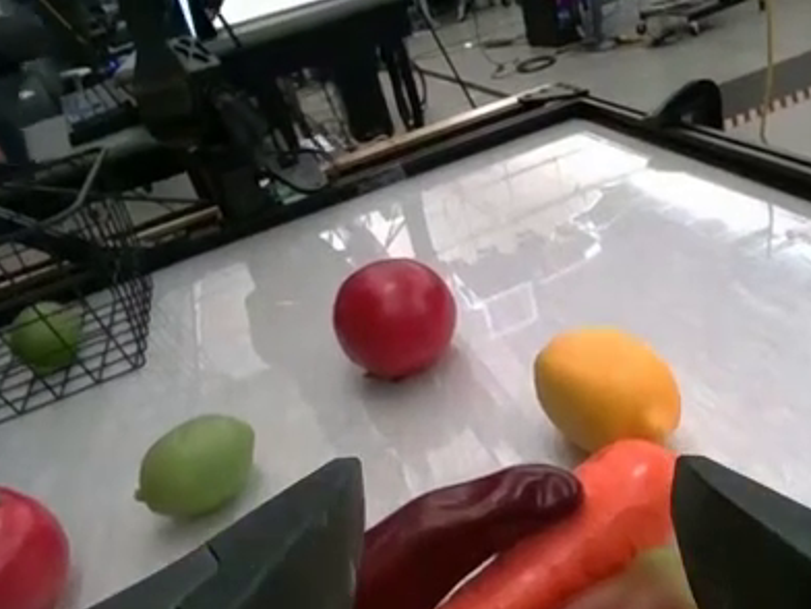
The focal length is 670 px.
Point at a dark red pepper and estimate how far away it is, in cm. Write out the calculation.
Position in the image: (449, 525)
Edges: (410, 501), (467, 575)
Apparent size = √((467 − 410)² + (575 − 501)²) = 93 px
Physical size ≈ 3.2 cm
Depth = focal length × physical size ÷ apparent size = 670 × 3.2 ÷ 93 = 23.1 cm
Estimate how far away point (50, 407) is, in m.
0.480
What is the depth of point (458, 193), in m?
0.631
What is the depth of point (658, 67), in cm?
393.4
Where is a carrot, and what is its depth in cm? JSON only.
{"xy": [509, 578], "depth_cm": 22.8}
